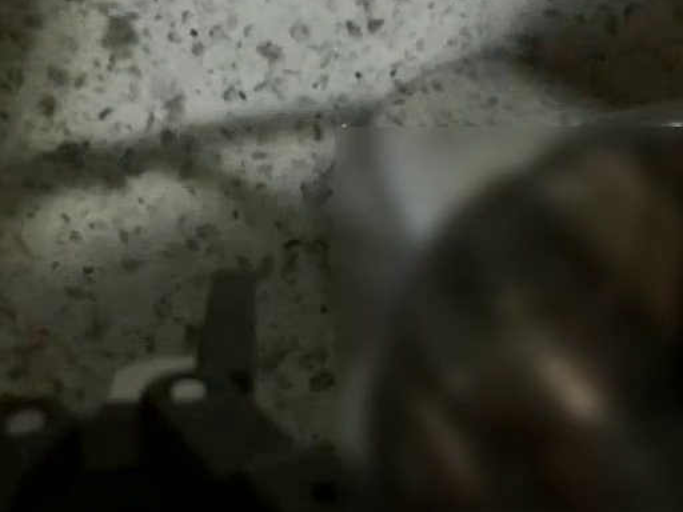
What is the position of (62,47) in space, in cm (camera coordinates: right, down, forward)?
(-6.1, -4.5, 20.7)

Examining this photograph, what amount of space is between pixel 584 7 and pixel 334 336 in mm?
101

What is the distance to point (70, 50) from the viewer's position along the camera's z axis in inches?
8.17

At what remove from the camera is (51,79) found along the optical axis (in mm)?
209

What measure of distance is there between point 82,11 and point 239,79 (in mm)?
37

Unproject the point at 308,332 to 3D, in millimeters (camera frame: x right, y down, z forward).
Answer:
(-9, 19, 250)

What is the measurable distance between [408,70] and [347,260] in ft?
0.15

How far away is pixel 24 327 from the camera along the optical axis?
231 millimetres

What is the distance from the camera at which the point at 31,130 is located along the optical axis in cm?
21.3

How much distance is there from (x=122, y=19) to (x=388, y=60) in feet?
0.20

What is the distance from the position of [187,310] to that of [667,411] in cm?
11.5

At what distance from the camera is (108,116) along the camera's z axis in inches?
8.48

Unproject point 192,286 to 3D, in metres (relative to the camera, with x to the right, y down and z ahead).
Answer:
(-0.036, 0.007, 0.237)

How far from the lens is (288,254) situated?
239mm

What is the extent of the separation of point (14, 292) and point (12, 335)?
0.01 m

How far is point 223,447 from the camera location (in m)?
0.11

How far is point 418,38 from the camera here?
0.22m

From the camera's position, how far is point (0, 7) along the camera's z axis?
0.658 feet
